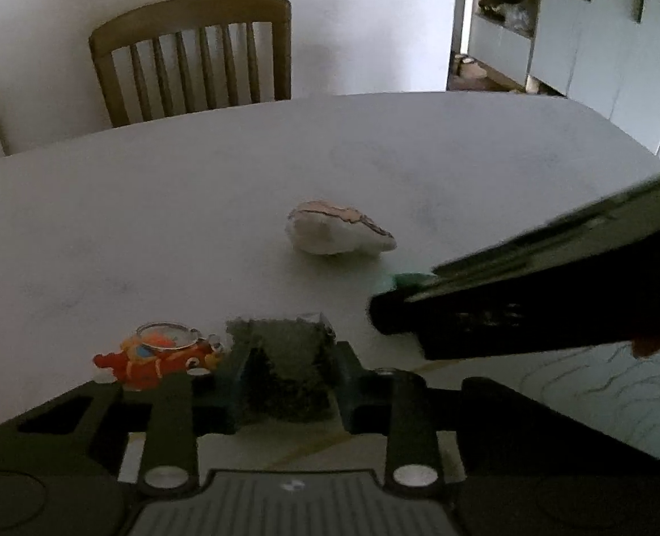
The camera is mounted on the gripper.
1. Range to the surface at (130, 101)? Answer in cm. Number only.
82.9
2. Is it the surface at (203, 18) or the surface at (311, 158) that's closer to the camera?
surface at (311, 158)
3. what depth is the surface at (574, 106) at
Answer in cm. Number only.
41.9
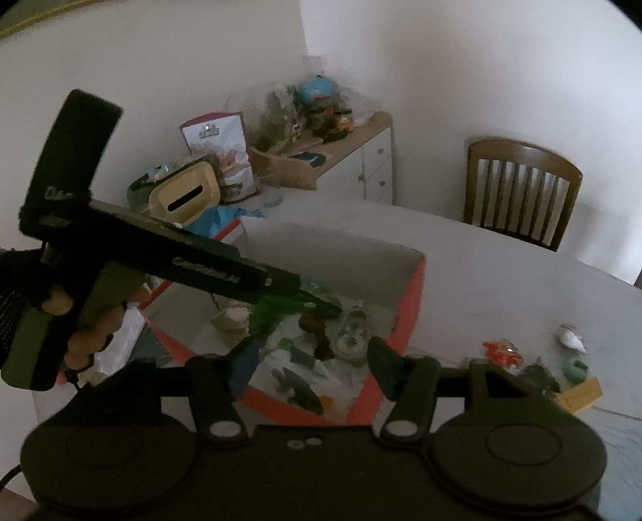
4. Range to the surface at (544, 210)? Answer in cm. Number only.
84.3
5. Is it the surface at (463, 150) or the surface at (502, 350) that's closer to the camera?
surface at (502, 350)
6. what depth is the surface at (273, 39) at
Answer in cm. Number only.
83.2
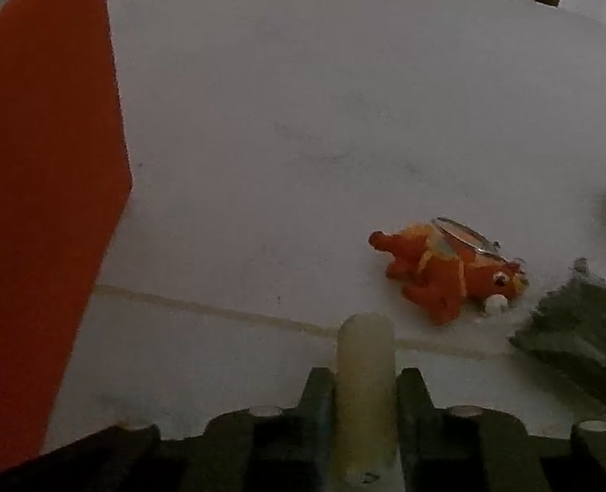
7. Range to the surface at (571, 423)? Answer in cm. Number only.
17.5
8. Is it the surface at (177, 386) or the surface at (250, 17) that's closer to the camera?
surface at (177, 386)
9. what depth is the surface at (385, 22) at
Answer in cm. Number only.
33.3
